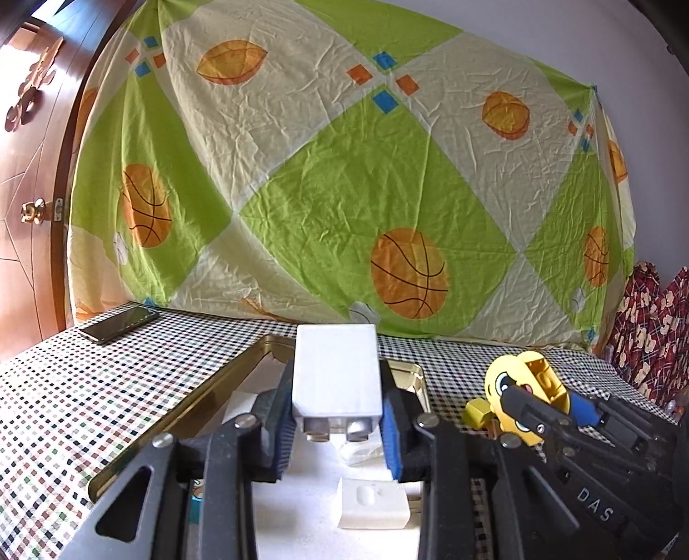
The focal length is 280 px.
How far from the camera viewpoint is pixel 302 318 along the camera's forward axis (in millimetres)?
514

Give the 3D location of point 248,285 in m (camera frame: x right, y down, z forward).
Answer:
(-0.173, 0.009, 0.483)

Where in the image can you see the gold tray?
(199, 401)

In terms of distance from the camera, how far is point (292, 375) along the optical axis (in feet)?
0.338

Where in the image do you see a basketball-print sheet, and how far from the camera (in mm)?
[345, 169], 435 mm

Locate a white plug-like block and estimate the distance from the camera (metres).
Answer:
(336, 374), 0.097 metres

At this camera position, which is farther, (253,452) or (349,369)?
(349,369)

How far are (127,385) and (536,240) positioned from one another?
735 millimetres

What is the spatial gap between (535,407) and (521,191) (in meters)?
0.509

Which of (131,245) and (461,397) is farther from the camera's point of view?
(131,245)

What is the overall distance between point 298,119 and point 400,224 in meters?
0.253

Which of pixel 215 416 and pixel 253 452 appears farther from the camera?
pixel 215 416

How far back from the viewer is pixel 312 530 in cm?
12.4

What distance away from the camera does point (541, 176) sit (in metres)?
0.465

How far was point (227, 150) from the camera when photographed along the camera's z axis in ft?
1.358

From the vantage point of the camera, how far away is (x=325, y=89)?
407mm

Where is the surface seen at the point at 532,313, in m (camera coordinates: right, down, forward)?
(0.421, 0.067, 0.514)

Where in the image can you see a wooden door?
(13, 215)

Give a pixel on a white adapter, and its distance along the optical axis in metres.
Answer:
(374,503), 0.136 metres

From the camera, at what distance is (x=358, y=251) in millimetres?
466

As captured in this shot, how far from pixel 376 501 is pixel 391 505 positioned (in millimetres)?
11

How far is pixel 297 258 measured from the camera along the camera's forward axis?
1.548ft

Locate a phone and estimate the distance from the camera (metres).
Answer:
[120, 324], 0.352 metres
